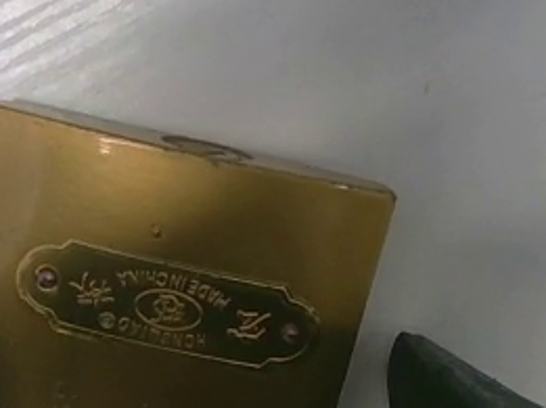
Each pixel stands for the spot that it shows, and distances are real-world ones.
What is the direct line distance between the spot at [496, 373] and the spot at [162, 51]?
Roughly 3.3 inches.

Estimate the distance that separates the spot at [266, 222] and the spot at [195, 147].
Somewhere around 0.7 inches.

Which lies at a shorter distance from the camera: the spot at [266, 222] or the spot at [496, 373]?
The spot at [266, 222] is nearer the lens.

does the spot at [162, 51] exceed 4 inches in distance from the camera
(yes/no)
Yes

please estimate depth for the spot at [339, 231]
Roughly 5.2 inches from the viewpoint.

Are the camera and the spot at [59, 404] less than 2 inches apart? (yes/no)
No

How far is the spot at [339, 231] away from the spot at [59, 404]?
Roughly 2.1 inches in a straight line.

